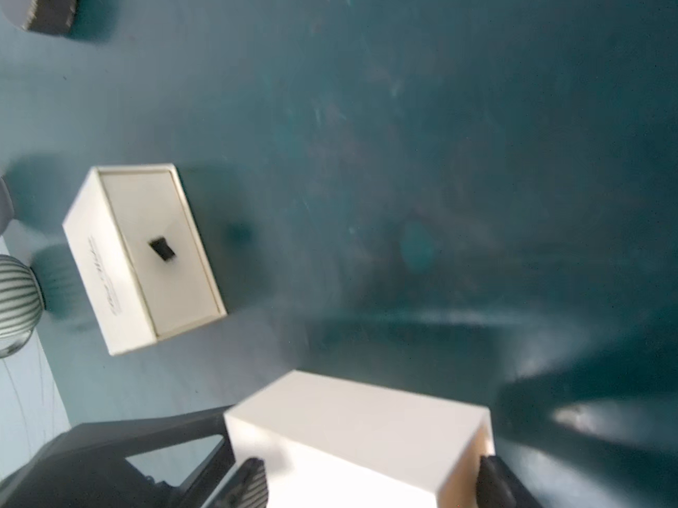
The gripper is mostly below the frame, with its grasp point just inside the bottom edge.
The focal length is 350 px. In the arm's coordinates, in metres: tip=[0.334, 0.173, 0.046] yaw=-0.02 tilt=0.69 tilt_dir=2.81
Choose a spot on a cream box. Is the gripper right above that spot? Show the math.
Cream box: at (358, 424)
Spot straight below the gripper: (361, 481)
Gap right in the picture ~ -0.009 m
Gap up in the picture ~ 0.007 m
Picture right, in the arm's axes = (cos(yaw), sin(yaw)) = (cos(-0.02), sin(-0.02)) = (1.000, -0.020)
Picture up, in the arm's axes = (-sin(yaw), cos(yaw)) = (0.020, 1.000)
Move = gap right * picture right + gap up * picture up = -0.009 * (1.000, -0.020) + 0.007 * (0.020, 1.000) = (-0.009, 0.007) m
Goal = tip + move = (0.334, 0.173) + (-0.009, 0.007) = (0.325, 0.180) m
Length of the move = sqrt((-0.009)**2 + 0.007**2) = 0.011 m
Lined up (within 0.02 m)? 0.011 < 0.02, so yes
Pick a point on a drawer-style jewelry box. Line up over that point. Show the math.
Drawer-style jewelry box: at (144, 256)
Spot straight below the gripper: (361, 481)
Gap right in the picture ~ -0.139 m
Gap up in the picture ~ 0.039 m
Picture right, in the arm's axes = (cos(yaw), sin(yaw)) = (cos(-0.02), sin(-0.02)) = (1.000, -0.020)
Picture up, in the arm's axes = (-sin(yaw), cos(yaw)) = (0.020, 1.000)
Move = gap right * picture right + gap up * picture up = -0.139 * (1.000, -0.020) + 0.039 * (0.020, 1.000) = (-0.138, 0.042) m
Goal = tip + move = (0.334, 0.173) + (-0.138, 0.042) = (0.196, 0.215) m
Length of the move = sqrt((-0.138)**2 + 0.042**2) = 0.144 m
Lined up before the move (within 0.02 m)? 0.144 >= 0.02, so no
